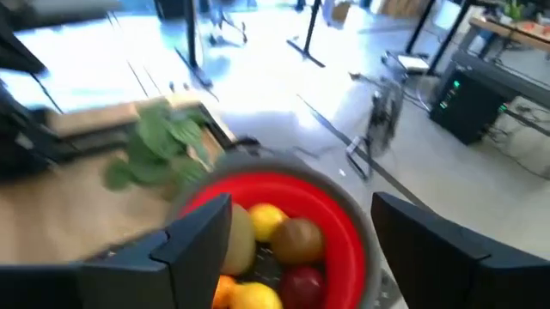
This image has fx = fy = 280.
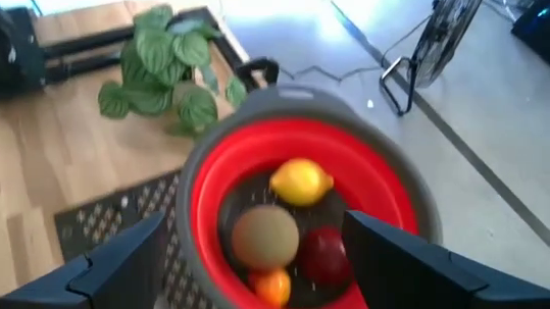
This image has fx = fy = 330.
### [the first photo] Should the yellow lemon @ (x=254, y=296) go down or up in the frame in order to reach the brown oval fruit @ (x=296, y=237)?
up

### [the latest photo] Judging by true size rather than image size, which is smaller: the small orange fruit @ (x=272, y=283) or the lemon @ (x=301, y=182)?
the small orange fruit

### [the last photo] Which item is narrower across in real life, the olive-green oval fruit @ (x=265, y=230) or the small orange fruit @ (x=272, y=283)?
the small orange fruit

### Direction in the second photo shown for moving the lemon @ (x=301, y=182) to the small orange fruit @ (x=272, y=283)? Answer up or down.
down

